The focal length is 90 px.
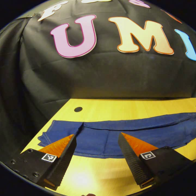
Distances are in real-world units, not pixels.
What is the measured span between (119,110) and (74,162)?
0.363 meters

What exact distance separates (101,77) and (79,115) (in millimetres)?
274

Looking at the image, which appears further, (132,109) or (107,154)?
(132,109)

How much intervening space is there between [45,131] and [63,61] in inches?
18.70

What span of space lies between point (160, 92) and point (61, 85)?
0.669m

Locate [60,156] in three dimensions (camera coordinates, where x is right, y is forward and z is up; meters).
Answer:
(-0.041, 0.070, -0.074)

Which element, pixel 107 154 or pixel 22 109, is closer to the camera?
pixel 107 154

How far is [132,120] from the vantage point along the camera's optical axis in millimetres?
350

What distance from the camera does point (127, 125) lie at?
12.94 inches

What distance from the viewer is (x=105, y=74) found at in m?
0.470

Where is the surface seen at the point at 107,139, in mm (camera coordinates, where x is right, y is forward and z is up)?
(38, 288, -176)

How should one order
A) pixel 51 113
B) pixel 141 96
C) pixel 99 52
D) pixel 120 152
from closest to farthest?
pixel 120 152, pixel 99 52, pixel 141 96, pixel 51 113

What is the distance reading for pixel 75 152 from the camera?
0.806ft

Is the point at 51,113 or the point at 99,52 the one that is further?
the point at 51,113

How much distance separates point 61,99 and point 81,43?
0.491 m

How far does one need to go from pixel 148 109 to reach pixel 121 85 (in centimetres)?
22.1

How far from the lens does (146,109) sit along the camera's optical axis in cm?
42.6

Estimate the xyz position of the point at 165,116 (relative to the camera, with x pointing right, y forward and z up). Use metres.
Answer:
(0.307, 0.300, -0.092)

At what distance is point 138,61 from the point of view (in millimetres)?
379

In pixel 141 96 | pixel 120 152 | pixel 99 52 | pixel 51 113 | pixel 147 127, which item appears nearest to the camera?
pixel 120 152

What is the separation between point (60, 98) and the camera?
2.141 ft

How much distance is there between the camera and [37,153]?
5.9 centimetres

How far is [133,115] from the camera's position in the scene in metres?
0.403
